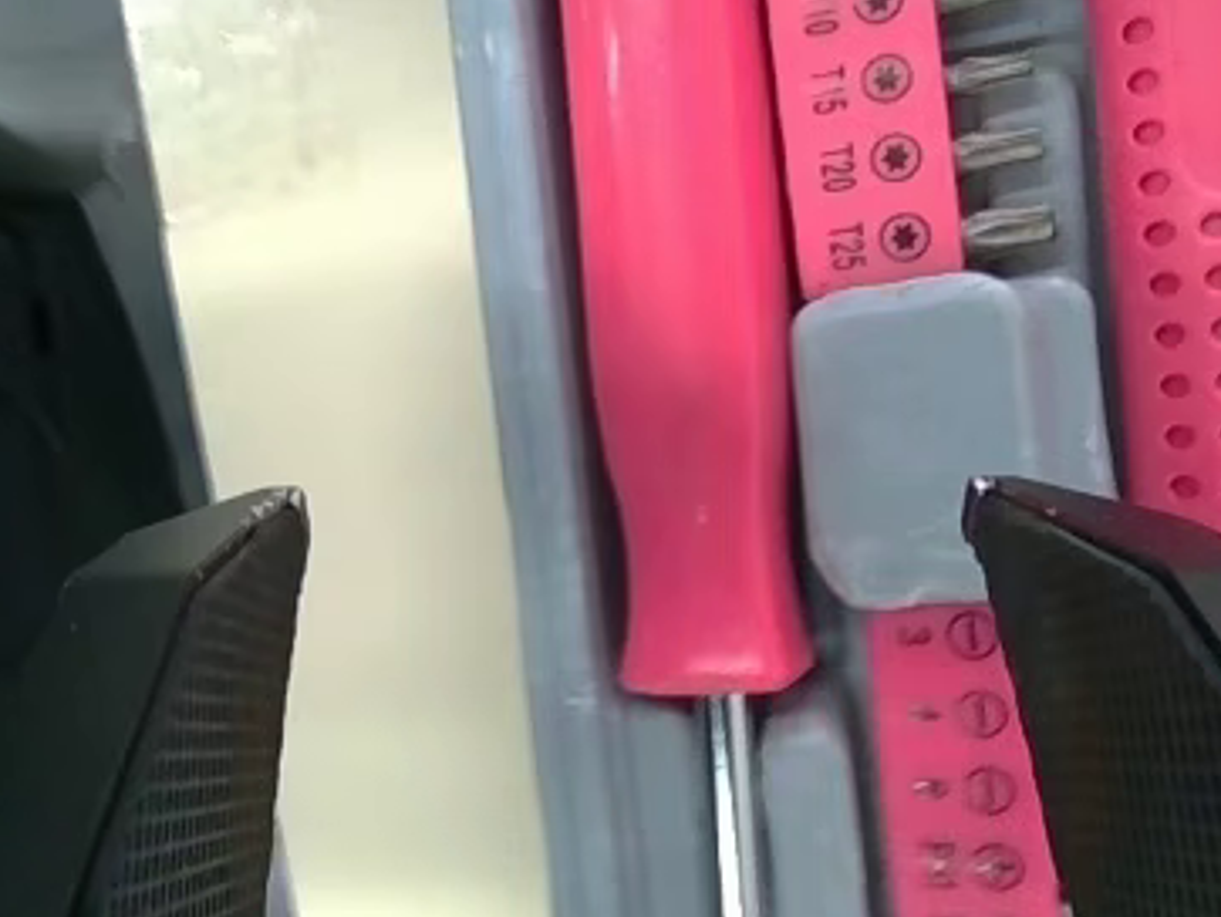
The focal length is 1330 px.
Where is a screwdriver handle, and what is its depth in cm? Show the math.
Location: (662, 35)
Opposite edges: (585, 276), (783, 259)
Size in the image = √((783 − 585)² + (276 − 259)²) = 199 px
True size ≈ 2.0 cm
Depth = focal length × true size / size in the image = 1330 × 2.0 / 199 = 13.4 cm
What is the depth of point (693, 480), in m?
0.134
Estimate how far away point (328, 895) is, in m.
0.180
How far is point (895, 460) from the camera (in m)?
0.129
